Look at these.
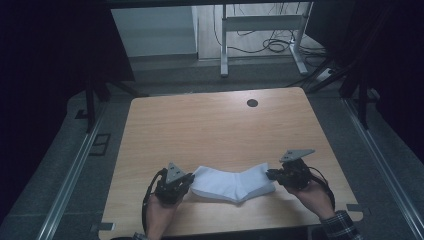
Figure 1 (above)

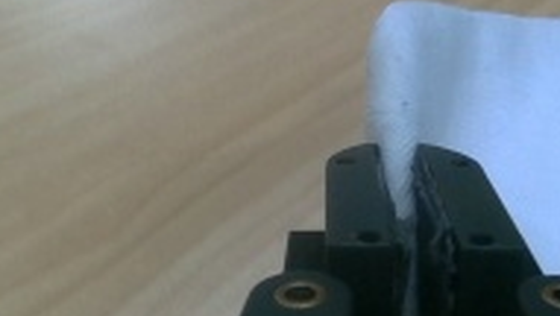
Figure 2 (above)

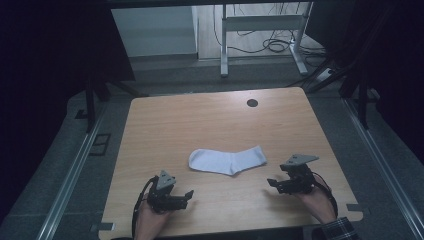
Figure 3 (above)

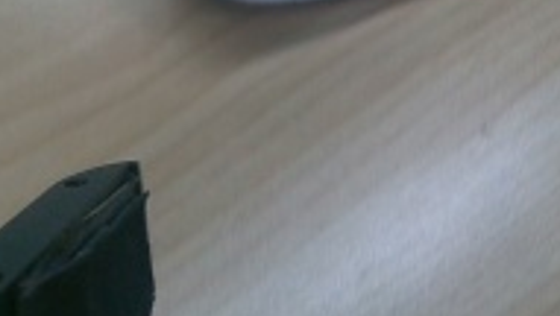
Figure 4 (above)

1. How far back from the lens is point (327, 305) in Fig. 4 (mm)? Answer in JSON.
{"answer_mm": 133}
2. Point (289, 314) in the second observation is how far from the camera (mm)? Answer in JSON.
{"answer_mm": 73}
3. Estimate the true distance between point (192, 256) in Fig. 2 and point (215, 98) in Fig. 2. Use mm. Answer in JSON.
{"answer_mm": 58}
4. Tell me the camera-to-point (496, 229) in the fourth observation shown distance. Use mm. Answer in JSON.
{"answer_mm": 141}
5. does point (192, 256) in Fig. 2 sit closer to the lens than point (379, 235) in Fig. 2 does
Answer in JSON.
{"answer": false}
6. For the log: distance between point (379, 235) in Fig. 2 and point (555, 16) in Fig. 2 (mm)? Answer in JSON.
{"answer_mm": 180}
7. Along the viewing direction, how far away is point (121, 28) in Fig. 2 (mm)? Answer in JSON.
{"answer_mm": 238}
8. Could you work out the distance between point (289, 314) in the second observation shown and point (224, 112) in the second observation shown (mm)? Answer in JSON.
{"answer_mm": 143}
